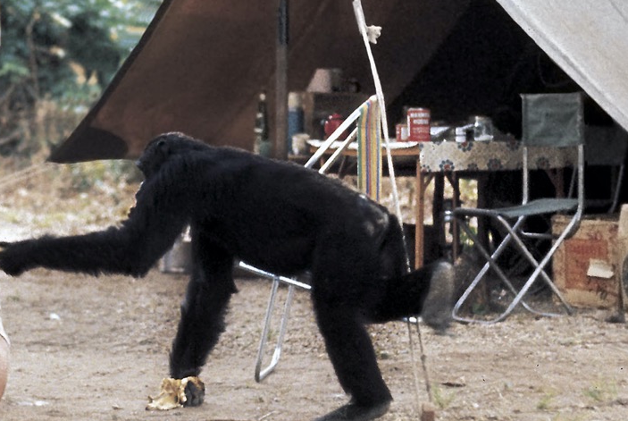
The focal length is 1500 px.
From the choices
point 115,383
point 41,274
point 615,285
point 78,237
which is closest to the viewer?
point 78,237

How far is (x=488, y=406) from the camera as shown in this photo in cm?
496

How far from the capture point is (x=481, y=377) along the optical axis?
5.47 metres

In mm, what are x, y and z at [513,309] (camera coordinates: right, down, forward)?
(897, 448, 6921)

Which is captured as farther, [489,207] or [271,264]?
[489,207]

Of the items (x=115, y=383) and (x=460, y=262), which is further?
(x=460, y=262)

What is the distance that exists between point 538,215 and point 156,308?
7.58 feet

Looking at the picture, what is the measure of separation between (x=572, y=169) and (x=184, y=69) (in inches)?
85.8

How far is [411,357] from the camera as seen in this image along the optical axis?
554 cm

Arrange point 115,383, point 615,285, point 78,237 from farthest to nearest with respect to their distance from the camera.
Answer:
1. point 615,285
2. point 115,383
3. point 78,237

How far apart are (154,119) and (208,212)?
4101 millimetres

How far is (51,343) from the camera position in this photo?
20.8 feet

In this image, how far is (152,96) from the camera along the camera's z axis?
8434 millimetres

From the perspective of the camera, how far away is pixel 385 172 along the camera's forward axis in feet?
27.1

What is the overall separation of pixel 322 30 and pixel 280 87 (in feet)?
5.90

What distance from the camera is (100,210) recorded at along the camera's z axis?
12.0 m

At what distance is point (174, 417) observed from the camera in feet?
15.3

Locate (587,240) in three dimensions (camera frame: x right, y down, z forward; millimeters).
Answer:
(1276, 141, 7198)

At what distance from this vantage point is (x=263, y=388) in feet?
17.3

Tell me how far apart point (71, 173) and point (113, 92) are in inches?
205

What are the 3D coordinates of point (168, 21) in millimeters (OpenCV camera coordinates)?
(-791, -1033, 8133)

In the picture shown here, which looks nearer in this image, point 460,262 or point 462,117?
point 460,262

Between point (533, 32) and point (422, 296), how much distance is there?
1.99 m
